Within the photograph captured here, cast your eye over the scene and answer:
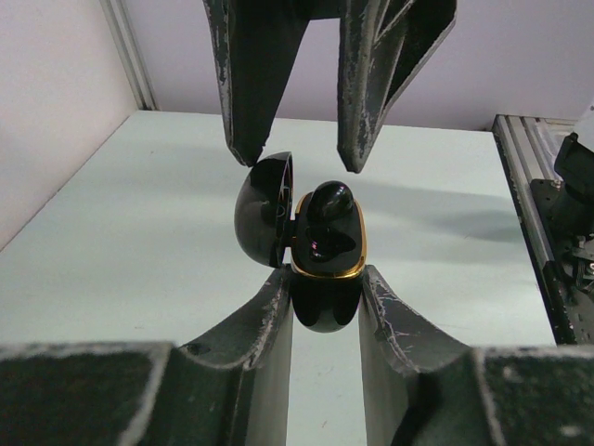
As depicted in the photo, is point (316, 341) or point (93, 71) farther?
point (93, 71)

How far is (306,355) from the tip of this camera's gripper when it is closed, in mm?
305

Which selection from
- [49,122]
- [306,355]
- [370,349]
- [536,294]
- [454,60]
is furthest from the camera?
[454,60]

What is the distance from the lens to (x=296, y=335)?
44.6 cm

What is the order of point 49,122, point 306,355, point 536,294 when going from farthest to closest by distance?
point 49,122 > point 536,294 > point 306,355

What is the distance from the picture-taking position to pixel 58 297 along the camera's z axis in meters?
0.507

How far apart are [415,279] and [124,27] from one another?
0.695 meters

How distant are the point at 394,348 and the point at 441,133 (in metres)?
0.724

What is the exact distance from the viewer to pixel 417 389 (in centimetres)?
4.6

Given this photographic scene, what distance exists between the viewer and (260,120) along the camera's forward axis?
0.471 feet

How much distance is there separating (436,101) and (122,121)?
61.8 centimetres

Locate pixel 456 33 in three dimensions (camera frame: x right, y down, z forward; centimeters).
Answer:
(27.8, -32.9, 66.9)

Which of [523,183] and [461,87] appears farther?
[461,87]

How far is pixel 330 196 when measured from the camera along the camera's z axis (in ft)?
0.405

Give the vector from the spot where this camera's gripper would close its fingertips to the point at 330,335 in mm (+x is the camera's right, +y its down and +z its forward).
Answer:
(26, 106, 294)

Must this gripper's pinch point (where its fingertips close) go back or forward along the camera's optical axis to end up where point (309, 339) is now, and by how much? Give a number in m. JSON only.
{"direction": "forward", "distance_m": 0.292}

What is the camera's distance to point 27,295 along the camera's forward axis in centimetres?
51.2

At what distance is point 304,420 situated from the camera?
380 millimetres

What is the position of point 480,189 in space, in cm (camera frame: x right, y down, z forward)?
(29.0, -5.3, 60.5)

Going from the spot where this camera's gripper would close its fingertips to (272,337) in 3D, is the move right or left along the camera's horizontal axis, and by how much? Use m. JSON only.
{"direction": "left", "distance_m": 0.018}

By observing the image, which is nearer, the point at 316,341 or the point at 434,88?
the point at 316,341

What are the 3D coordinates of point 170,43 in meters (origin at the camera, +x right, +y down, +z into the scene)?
(-0.240, -0.344, 0.789)

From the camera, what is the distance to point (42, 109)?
2.059 feet

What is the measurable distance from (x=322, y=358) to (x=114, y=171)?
479 mm

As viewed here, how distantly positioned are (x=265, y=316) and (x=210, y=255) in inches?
18.03

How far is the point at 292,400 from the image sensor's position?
39.5 cm

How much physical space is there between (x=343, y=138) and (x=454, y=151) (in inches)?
24.80
